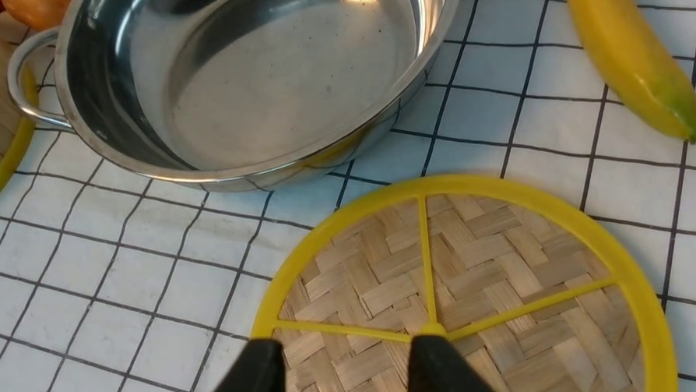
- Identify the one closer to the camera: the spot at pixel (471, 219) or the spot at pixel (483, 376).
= spot at pixel (483, 376)
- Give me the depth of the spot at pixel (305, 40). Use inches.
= 20.9
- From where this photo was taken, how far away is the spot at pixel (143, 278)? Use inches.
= 18.5
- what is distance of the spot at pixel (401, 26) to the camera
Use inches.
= 19.9
